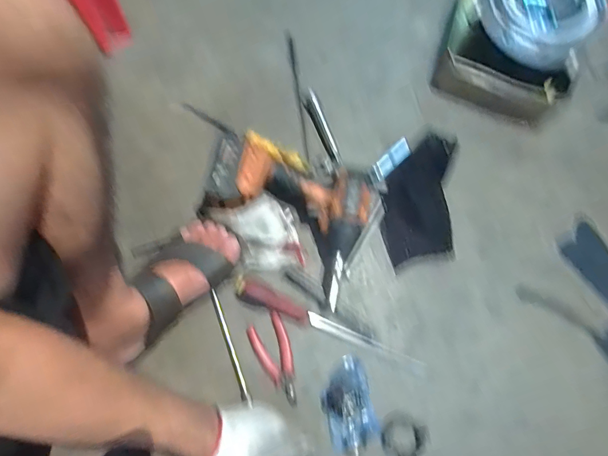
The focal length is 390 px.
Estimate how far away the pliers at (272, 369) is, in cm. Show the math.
Edge pixels: (252, 325), (292, 405)
Real size across the line of sight ≈ 13.1 cm
Size in the image = √((292 − 252)² + (405 − 325)²) = 89 px
Depth = focal length × real size ÷ size in the image = 390 × 13.1 ÷ 89 = 57.4 cm
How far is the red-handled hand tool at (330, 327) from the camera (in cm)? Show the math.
Edge pixels: (236, 281), (422, 374)
Real size across the line of sight ≈ 30.7 cm
Size in the image = √((422 − 236)² + (374 − 281)²) = 208 px
Depth = focal length × real size ÷ size in the image = 390 × 30.7 ÷ 208 = 57.6 cm
